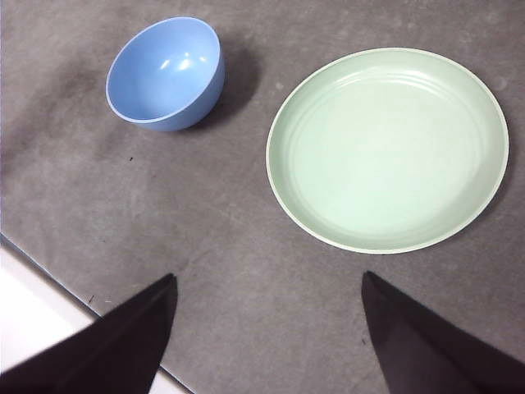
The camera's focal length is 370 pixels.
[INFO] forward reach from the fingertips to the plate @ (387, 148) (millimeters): 227
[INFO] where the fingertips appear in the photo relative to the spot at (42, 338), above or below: above
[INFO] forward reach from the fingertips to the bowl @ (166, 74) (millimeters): 361
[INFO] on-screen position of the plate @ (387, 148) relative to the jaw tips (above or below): above
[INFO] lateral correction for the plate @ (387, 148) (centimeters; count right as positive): +10.8
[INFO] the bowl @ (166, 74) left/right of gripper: left
